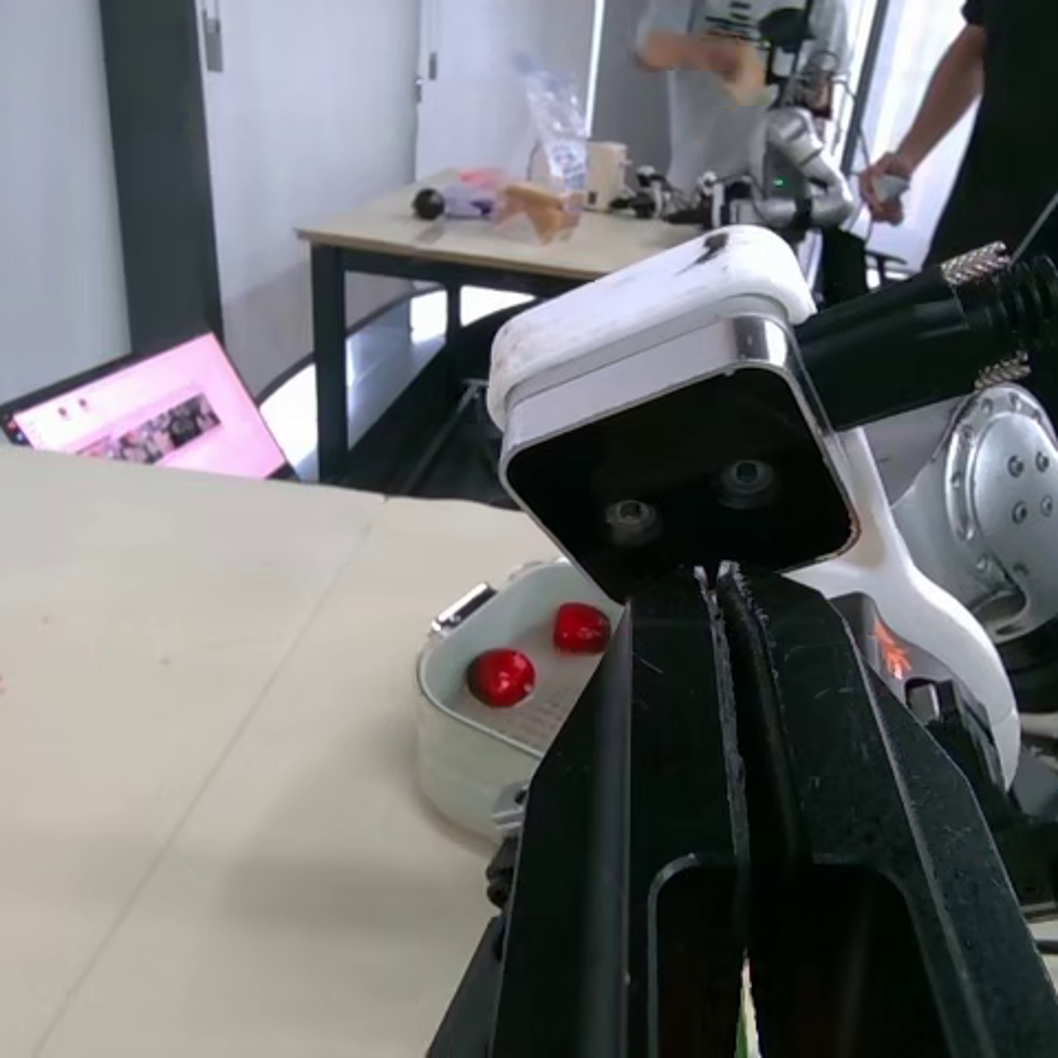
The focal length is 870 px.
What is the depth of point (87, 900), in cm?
33.1
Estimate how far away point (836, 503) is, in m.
0.12
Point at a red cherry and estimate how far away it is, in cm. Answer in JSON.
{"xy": [501, 677], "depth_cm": 40.0}
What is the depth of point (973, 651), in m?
0.14
